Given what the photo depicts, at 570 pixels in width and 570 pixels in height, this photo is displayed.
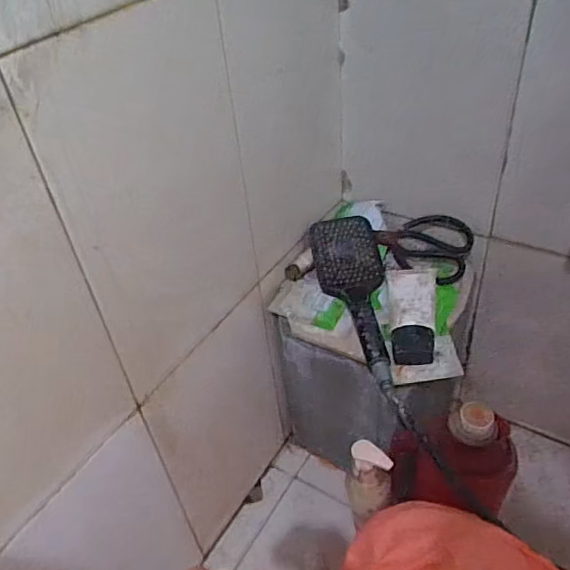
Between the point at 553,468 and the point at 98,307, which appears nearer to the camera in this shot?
the point at 98,307

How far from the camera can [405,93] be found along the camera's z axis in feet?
2.600

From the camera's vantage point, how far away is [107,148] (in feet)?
1.611

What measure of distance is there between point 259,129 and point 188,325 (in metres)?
0.254

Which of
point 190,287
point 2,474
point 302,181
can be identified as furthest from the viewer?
point 302,181

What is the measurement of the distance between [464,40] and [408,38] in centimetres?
7.9

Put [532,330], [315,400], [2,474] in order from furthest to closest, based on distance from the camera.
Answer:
[532,330], [315,400], [2,474]

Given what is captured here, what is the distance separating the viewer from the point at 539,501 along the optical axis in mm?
910

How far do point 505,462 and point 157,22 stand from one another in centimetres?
59.9

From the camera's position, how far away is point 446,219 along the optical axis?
0.812 meters

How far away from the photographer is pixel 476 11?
681mm

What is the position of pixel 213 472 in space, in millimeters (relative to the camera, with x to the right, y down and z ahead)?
(-105, 275, 819)

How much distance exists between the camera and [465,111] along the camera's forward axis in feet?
2.465

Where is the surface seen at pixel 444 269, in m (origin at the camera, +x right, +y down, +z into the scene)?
(0.234, -0.023, 0.818)

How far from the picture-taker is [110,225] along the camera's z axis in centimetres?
52.2

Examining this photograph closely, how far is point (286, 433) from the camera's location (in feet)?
3.311

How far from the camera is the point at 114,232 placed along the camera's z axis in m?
0.529

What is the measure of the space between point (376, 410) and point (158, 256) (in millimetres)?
397

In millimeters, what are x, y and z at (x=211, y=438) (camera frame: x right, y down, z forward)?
(-105, 219, 797)

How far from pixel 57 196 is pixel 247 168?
0.270 metres

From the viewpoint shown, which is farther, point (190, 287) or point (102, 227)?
point (190, 287)

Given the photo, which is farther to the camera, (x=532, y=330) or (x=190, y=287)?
(x=532, y=330)

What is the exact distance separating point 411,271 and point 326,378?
0.200 meters
